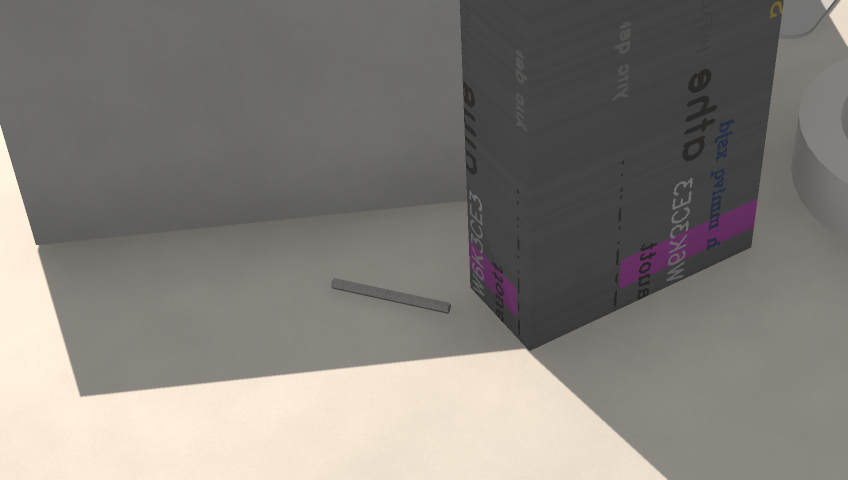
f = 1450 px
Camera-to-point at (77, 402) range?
0.469 m
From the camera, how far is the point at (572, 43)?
0.406 m
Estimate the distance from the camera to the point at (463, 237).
0.521 m
